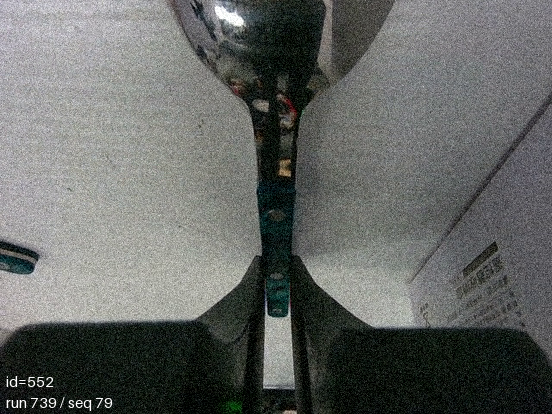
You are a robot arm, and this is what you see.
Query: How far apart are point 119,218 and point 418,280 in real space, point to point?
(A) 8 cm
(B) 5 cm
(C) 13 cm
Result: C
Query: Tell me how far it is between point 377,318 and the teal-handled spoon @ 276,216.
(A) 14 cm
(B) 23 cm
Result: A
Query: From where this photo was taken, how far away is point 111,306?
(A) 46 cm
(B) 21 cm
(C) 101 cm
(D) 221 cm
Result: B
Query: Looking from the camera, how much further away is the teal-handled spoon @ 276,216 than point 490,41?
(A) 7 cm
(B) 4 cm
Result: B
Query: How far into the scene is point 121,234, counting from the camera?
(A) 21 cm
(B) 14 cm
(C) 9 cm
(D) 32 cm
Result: B
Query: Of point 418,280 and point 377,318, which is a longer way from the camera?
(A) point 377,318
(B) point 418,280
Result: A
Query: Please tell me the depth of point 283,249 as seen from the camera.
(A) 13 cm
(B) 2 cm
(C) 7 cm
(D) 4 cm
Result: A
